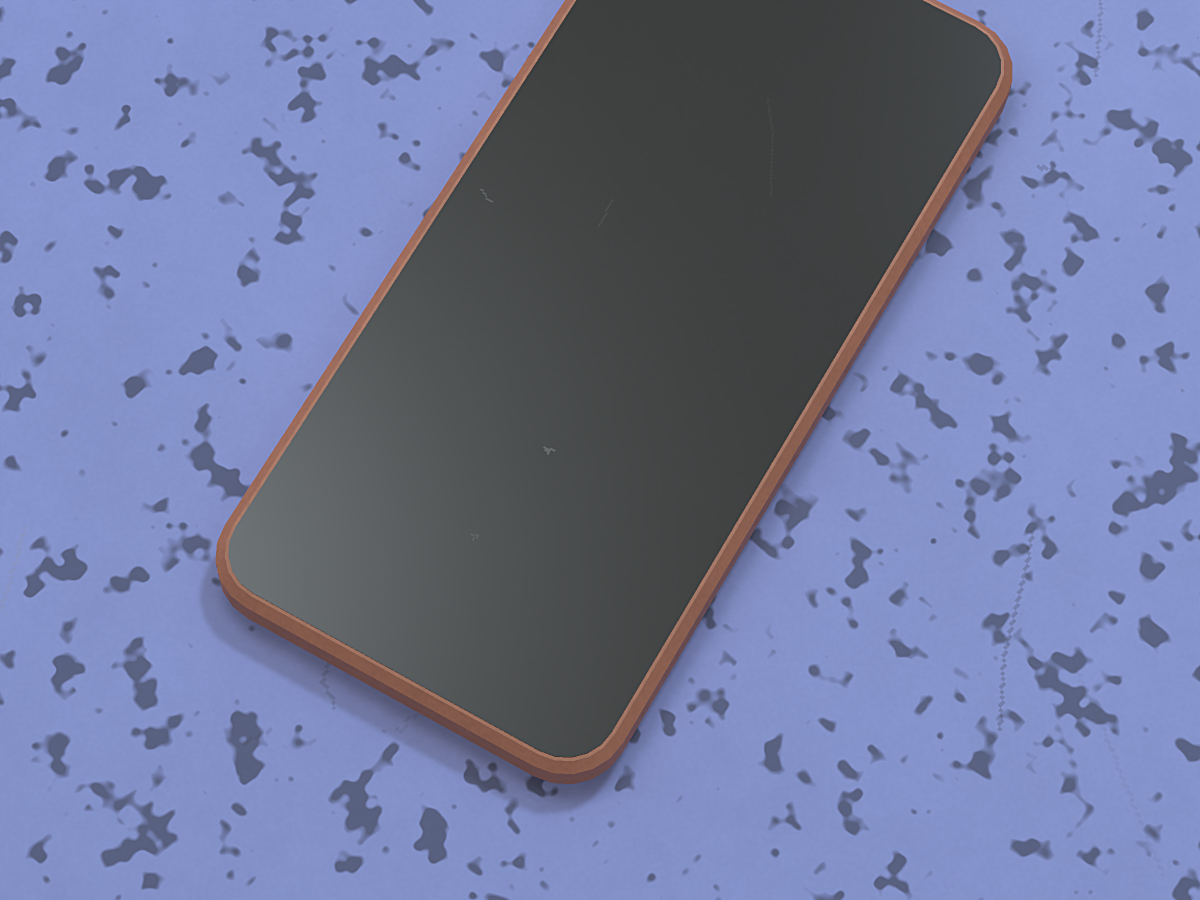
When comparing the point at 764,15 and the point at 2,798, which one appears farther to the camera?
the point at 764,15

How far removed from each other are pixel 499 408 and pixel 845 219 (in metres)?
0.062

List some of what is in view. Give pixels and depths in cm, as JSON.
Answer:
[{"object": "phone", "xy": [608, 357], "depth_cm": 59.8}]

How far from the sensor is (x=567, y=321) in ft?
1.968

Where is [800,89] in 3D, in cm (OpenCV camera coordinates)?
(3.1, -5.6, 61.5)

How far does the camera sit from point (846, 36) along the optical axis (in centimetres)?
61.9

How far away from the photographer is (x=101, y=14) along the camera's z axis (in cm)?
62.7

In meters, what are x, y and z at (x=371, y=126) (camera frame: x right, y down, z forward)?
(-0.036, -0.051, 0.621)

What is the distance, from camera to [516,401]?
59.5cm

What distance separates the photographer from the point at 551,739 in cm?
57.5

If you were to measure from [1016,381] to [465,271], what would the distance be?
0.087 m

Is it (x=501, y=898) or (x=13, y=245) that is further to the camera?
(x=13, y=245)

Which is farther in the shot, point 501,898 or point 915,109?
point 915,109

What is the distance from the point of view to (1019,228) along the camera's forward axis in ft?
2.021

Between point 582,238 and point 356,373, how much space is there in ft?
0.135

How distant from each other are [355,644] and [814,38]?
0.404ft

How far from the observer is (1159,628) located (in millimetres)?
592

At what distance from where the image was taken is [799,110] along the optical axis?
61.4 centimetres
